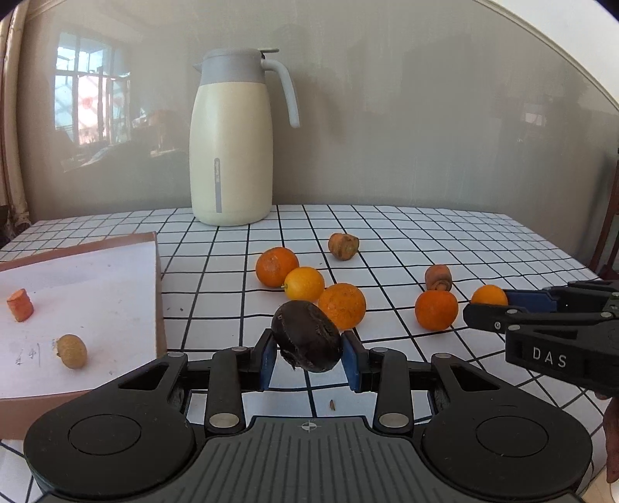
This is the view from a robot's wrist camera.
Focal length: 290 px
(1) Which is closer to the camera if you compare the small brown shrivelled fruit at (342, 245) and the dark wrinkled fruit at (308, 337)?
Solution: the dark wrinkled fruit
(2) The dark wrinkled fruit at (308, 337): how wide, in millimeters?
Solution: 39 millimeters
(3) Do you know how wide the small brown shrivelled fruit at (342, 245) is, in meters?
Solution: 0.038 meters
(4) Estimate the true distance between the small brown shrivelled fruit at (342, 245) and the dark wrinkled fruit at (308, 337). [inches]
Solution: 8.4 inches
